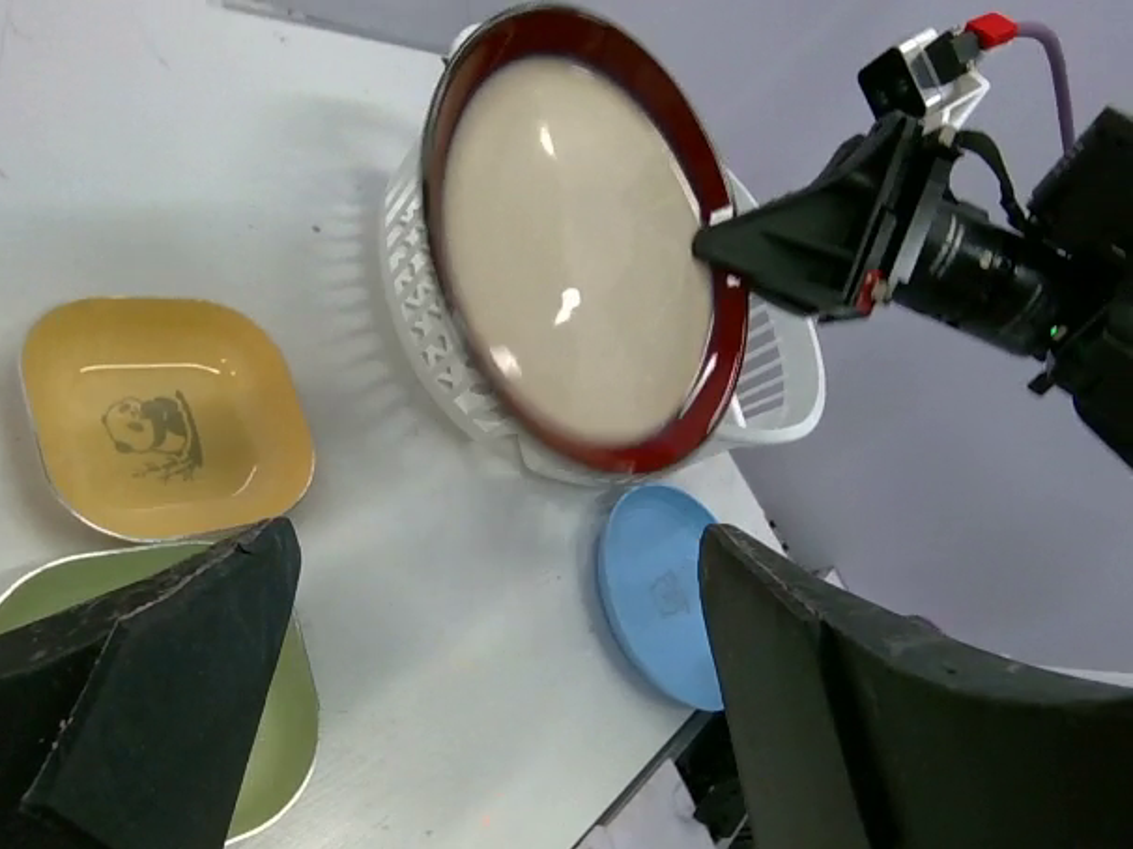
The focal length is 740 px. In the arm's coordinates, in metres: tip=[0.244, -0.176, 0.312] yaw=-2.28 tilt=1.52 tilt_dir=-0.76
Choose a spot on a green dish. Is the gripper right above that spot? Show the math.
Green dish: pixel (62, 584)
Going straight down, the gripper lands at: (117, 777)
Offset right in the picture ≈ -0.053 m
Offset up in the picture ≈ 0.074 m
Picture right, in the arm's axes = (cos(yaw), sin(yaw)) = (cos(-2.28), sin(-2.28)) = (-0.651, -0.759)
Picture up, in the arm's axes = (-sin(yaw), cos(yaw)) = (0.759, -0.651)
Move = offset right * picture right + offset up * picture up = -0.053 * (-0.651, -0.759) + 0.074 * (0.759, -0.651) = (0.091, -0.008) m
New position = tip + move = (0.244, -0.176) + (0.091, -0.008) = (0.335, -0.184) m
Length of the move = sqrt(0.091^2 + (-0.008)^2) = 0.091 m
Lined up (within 0.02 m)? 0.091 >= 0.02, so no
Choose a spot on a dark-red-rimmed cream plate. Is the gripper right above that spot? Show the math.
Dark-red-rimmed cream plate: pixel (574, 178)
Going straight down, the gripper lands at: (117, 777)
Offset right in the picture ≈ 0.061 m
Offset up in the picture ≈ 0.214 m
Picture right, in the arm's axes = (cos(yaw), sin(yaw)) = (cos(-2.28), sin(-2.28)) = (-0.651, -0.759)
Picture up, in the arm's axes = (-sin(yaw), cos(yaw)) = (0.759, -0.651)
Move = offset right * picture right + offset up * picture up = 0.061 * (-0.651, -0.759) + 0.214 * (0.759, -0.651) = (0.123, -0.186) m
New position = tip + move = (0.244, -0.176) + (0.123, -0.186) = (0.367, -0.362) m
Length of the move = sqrt(0.123^2 + (-0.186)^2) = 0.223 m
Lined up (within 0.02 m)? 0.223 >= 0.02, so no
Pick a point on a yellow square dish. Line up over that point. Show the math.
Yellow square dish: pixel (171, 429)
Going straight down, the gripper lands at: (117, 777)
Offset right in the picture ≈ -0.028 m (as if seen from straight overhead; perspective puts the point's pixel right of the landing spot)
Offset up in the picture ≈ 0.184 m
Picture right, in the arm's axes = (cos(yaw), sin(yaw)) = (cos(-2.28), sin(-2.28)) = (-0.651, -0.759)
Picture up, in the arm's axes = (-sin(yaw), cos(yaw)) = (0.759, -0.651)
Move = offset right * picture right + offset up * picture up = -0.028 * (-0.651, -0.759) + 0.184 * (0.759, -0.651) = (0.158, -0.099) m
New position = tip + move = (0.244, -0.176) + (0.158, -0.099) = (0.402, -0.275) m
Length of the move = sqrt(0.158^2 + (-0.099)^2) = 0.186 m
Lined up already (within 0.02 m)? 0.186 >= 0.02, so no
